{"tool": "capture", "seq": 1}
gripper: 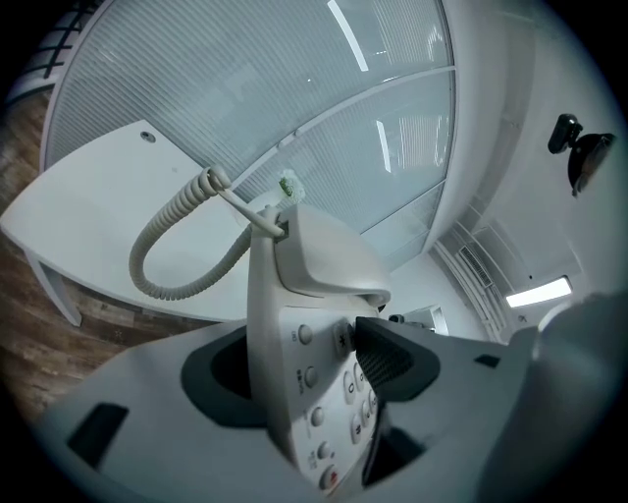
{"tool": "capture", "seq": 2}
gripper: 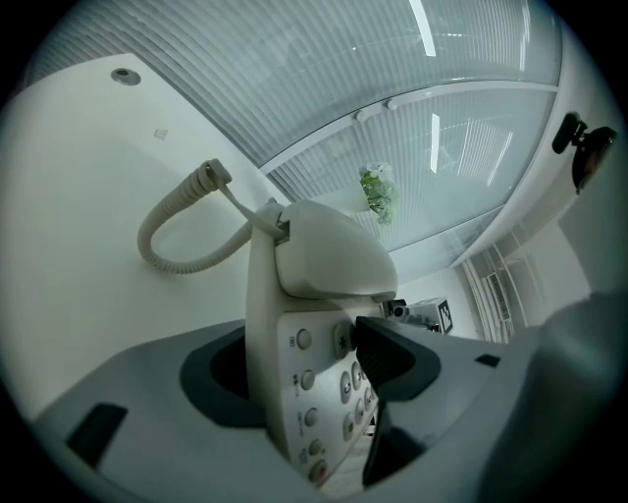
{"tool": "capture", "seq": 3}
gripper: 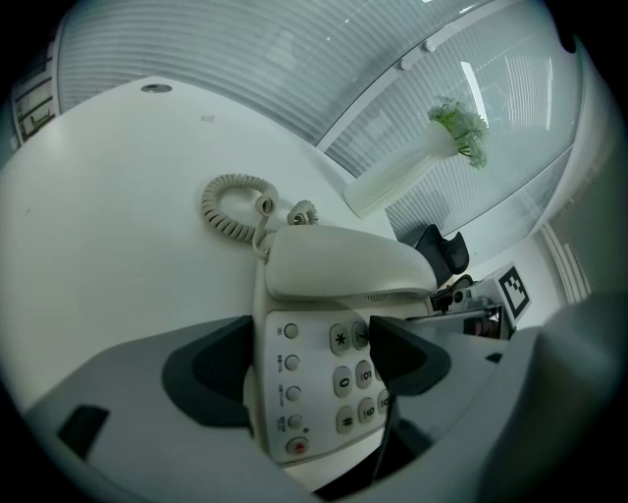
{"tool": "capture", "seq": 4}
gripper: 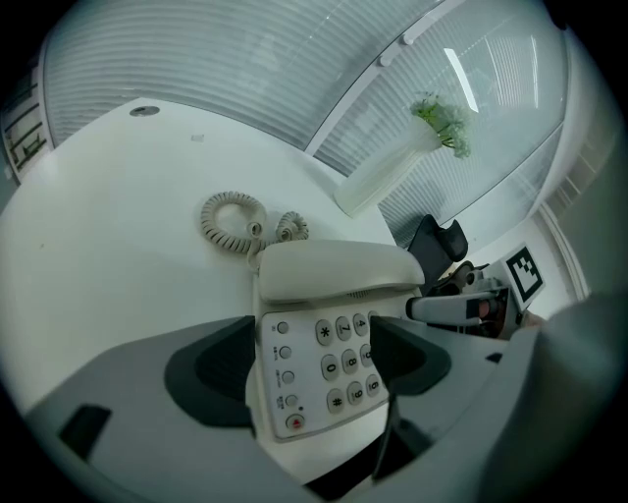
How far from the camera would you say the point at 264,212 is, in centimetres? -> 16.1 centimetres or so.
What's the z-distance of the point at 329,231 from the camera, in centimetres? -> Looks like 24.2 centimetres.
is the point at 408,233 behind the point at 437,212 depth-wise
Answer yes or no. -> yes
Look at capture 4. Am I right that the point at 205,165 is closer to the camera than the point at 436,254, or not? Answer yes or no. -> yes
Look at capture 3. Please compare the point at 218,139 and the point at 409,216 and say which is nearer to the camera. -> The point at 218,139 sits closer.
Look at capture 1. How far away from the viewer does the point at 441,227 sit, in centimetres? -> Maybe 215.2 centimetres.
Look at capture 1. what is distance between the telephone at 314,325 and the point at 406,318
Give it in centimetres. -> About 23.2 centimetres, straight-line.
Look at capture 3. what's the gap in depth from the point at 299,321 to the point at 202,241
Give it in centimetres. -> Around 2.9 centimetres deeper.
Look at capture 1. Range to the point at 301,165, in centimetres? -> Close to 69.6 centimetres.
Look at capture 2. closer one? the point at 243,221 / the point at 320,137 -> I'd say the point at 243,221.
